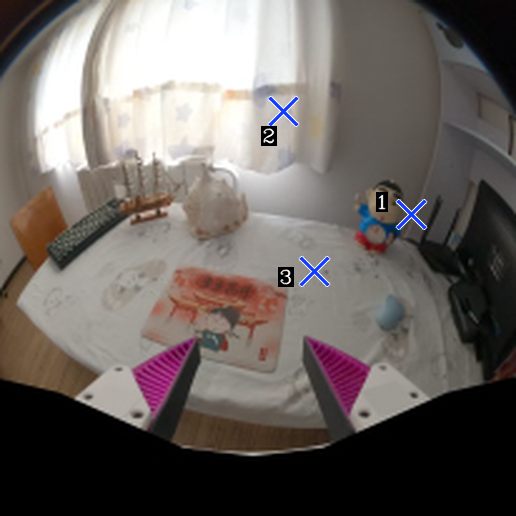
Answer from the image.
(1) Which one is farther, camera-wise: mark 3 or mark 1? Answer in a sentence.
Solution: That's mark 1.
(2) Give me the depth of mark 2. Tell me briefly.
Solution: Close to 59.0 cm.
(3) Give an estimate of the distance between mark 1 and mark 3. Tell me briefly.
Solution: Approximately 67.0 cm.
